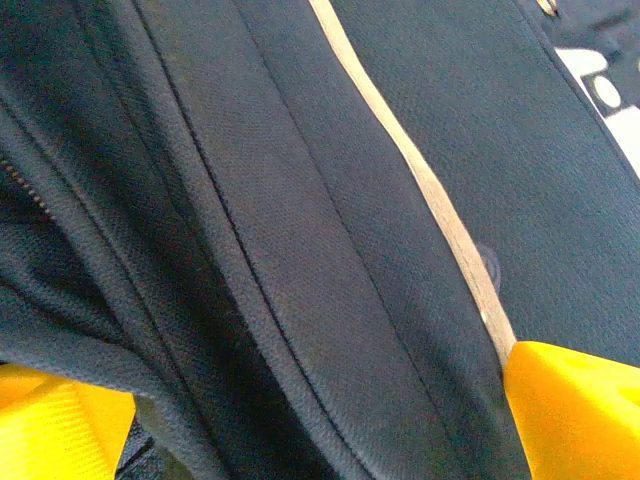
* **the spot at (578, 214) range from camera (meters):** 0.143
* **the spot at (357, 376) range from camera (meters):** 0.079
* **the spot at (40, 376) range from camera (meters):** 0.070
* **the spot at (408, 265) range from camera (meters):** 0.103
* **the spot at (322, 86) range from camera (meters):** 0.111
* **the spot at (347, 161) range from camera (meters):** 0.106
